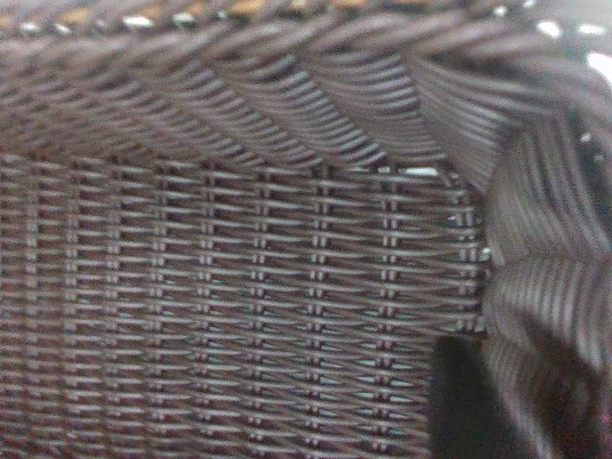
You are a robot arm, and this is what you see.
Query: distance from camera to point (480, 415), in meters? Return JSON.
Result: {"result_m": 0.093}
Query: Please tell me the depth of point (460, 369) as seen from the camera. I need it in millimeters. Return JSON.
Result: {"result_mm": 108}
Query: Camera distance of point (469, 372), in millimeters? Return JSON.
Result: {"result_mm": 106}
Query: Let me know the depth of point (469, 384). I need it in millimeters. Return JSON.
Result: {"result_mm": 102}
